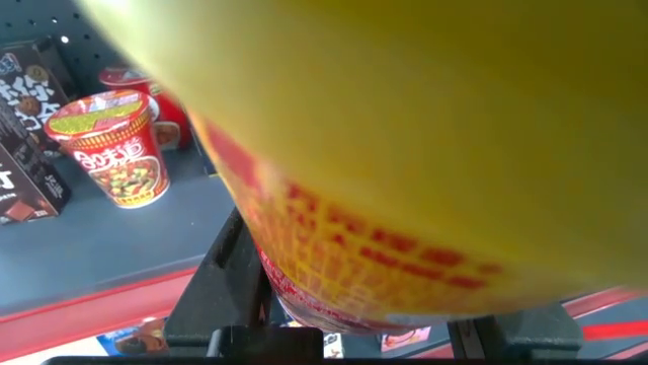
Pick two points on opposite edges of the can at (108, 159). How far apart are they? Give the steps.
Physical size ≈ 12.1 cm
Opposite edges: (92, 95), (120, 207)
Apparent size = √((120 − 92)² + (207 − 95)²) = 115 px
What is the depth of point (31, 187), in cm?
33.8
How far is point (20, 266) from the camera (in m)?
0.318
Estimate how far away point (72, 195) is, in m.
0.387
